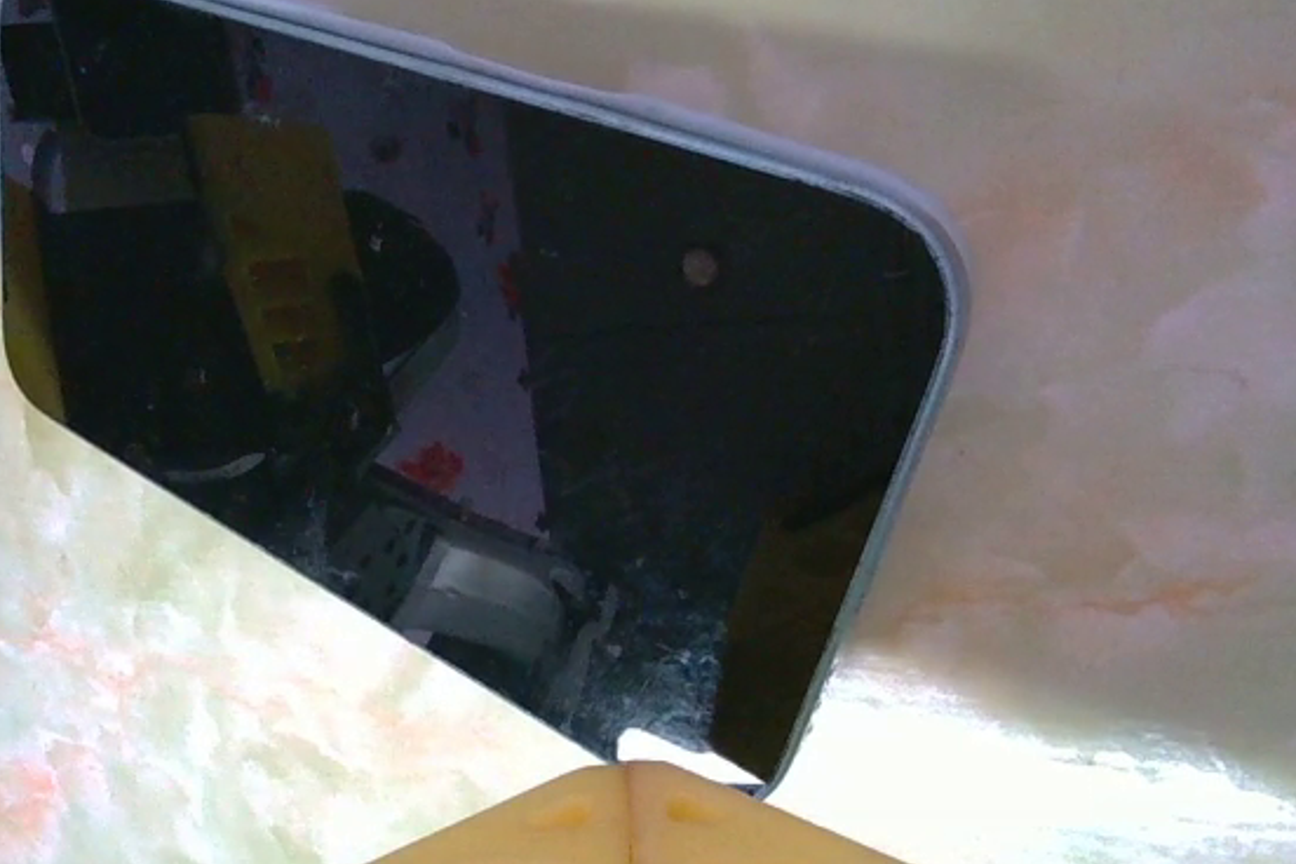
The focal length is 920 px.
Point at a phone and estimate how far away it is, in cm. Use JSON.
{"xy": [562, 369], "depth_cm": 11.7}
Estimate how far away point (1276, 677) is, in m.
0.09
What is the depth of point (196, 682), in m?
0.17
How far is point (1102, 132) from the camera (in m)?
0.09
